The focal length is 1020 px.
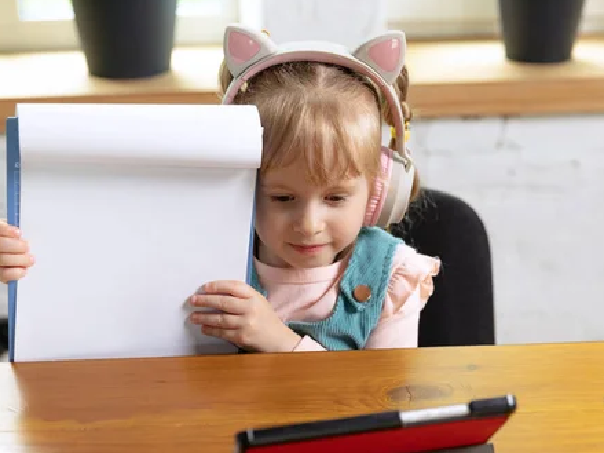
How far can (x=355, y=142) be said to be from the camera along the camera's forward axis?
3.61 ft

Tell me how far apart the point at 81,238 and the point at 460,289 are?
51cm

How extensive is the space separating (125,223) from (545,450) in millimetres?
403

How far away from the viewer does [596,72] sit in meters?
1.85

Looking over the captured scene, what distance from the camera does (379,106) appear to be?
3.76ft

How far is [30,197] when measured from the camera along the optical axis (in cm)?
88

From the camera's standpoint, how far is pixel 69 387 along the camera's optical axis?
857 millimetres

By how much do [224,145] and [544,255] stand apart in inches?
48.6

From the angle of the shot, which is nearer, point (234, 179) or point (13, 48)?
point (234, 179)

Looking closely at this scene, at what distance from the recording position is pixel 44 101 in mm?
1715

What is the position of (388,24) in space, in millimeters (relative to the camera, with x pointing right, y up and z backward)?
(175, 408, -2073)

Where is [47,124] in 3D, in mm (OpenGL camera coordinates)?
(-211, 84, -841)

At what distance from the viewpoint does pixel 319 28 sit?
1789 millimetres

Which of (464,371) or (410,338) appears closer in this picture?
(464,371)

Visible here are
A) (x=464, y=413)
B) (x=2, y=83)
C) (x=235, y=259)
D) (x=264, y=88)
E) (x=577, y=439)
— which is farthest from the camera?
(x=2, y=83)

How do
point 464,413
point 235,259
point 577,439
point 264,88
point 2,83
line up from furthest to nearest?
point 2,83, point 264,88, point 235,259, point 577,439, point 464,413

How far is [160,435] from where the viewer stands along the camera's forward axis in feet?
2.59

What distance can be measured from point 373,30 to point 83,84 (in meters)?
0.52

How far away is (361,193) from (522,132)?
0.83 m

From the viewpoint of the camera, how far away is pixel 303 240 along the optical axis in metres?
1.10

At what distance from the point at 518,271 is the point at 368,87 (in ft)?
3.12

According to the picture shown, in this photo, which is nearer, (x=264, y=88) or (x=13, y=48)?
(x=264, y=88)

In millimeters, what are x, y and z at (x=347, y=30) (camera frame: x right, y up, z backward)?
(79, 342, -1799)
